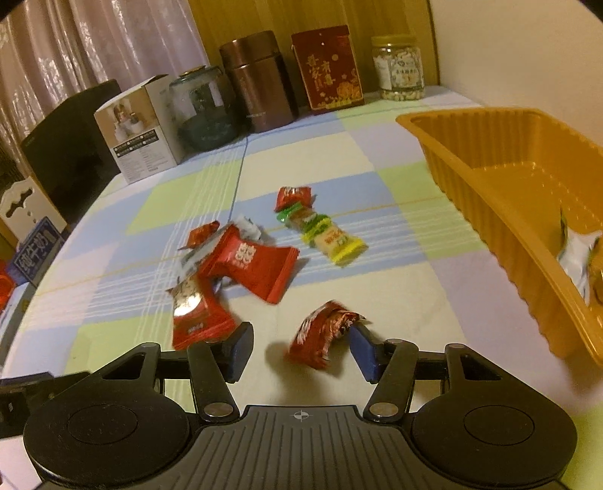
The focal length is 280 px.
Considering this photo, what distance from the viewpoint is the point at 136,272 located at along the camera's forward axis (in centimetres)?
27.9

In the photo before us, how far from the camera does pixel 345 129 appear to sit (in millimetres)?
409

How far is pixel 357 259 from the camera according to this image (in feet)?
0.698

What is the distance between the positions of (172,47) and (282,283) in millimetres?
1469

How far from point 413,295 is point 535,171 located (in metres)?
0.242

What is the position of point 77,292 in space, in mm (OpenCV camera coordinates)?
(-294, 41, 286)

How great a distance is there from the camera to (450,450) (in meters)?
0.040

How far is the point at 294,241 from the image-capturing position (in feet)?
0.810

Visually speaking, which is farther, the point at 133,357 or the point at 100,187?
the point at 100,187

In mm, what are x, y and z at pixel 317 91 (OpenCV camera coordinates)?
(33, -314, 453)

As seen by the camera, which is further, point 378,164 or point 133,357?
point 378,164

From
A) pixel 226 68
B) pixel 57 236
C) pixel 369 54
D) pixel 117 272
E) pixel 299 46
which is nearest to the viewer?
pixel 117 272

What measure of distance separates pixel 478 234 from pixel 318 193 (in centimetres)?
16.6

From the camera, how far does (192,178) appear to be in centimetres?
42.2

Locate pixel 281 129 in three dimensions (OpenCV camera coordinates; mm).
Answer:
(-33, -244, 480)

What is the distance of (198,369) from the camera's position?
0.075 meters

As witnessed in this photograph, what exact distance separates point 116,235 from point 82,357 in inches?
8.36

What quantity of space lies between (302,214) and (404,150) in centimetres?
17.5

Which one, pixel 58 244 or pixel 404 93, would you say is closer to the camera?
pixel 404 93

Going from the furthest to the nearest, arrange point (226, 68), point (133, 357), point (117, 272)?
1. point (226, 68)
2. point (117, 272)
3. point (133, 357)

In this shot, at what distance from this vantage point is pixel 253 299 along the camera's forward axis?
8.30 inches

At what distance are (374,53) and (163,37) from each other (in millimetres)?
1201

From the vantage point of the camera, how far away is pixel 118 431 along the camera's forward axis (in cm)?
4.2
